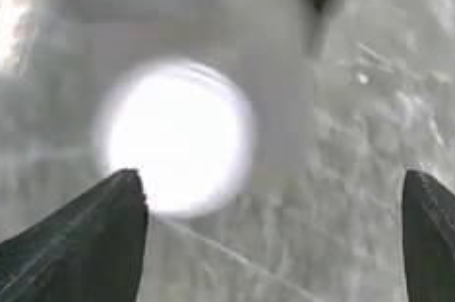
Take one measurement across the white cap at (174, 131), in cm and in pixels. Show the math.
True size ≈ 4.4 cm
Endpoints: (115, 85), (242, 186)
Size in the image = √((242 - 115)² + (186 - 85)²) = 162 px
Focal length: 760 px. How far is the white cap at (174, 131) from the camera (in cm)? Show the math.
Depth = focal length · true size / size in the image = 760 · 4.4 / 162 = 20.6 cm
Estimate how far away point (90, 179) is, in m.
0.466
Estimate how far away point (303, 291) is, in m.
0.481
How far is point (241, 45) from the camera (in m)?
0.233
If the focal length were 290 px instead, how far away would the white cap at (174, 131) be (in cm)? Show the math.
Depth = focal length · true size / size in the image = 290 · 4.4 / 162 = 7.9 cm
